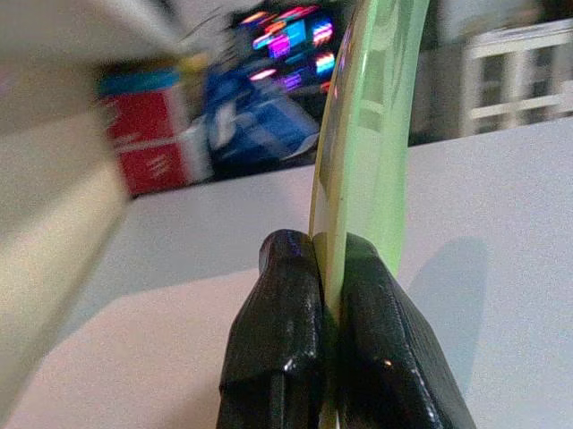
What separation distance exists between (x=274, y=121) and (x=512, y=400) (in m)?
0.738

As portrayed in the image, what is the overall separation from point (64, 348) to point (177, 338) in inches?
4.23

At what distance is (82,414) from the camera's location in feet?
0.833

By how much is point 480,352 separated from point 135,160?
2.441 feet

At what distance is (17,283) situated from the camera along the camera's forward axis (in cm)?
37.0

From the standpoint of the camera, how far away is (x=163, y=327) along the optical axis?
1.097 feet

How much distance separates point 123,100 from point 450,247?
0.711 metres

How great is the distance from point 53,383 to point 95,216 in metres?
0.377

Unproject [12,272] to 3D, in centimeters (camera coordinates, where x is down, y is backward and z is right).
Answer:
(5.9, -36.7, -28.2)

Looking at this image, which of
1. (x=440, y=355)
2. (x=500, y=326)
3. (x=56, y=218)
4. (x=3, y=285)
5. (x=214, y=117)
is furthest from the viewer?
(x=214, y=117)

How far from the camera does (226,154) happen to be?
2.704 ft

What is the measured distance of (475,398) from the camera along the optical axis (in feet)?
0.698

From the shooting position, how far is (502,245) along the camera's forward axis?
0.366 meters

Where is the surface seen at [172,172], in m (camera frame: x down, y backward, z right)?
(-0.092, -0.797, -0.258)

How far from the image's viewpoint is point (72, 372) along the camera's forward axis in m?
0.296

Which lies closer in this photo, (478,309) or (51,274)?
(478,309)

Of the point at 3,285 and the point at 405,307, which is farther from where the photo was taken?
the point at 3,285

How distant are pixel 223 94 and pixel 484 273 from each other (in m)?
0.679

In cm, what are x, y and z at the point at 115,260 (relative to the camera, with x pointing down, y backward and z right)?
(6.3, -48.5, -23.4)

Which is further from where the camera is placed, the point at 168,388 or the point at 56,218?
the point at 56,218

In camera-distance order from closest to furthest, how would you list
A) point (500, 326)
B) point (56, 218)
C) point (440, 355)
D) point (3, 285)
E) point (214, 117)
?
1. point (440, 355)
2. point (500, 326)
3. point (3, 285)
4. point (56, 218)
5. point (214, 117)

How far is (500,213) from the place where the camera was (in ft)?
1.416

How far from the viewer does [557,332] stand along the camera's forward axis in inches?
9.85
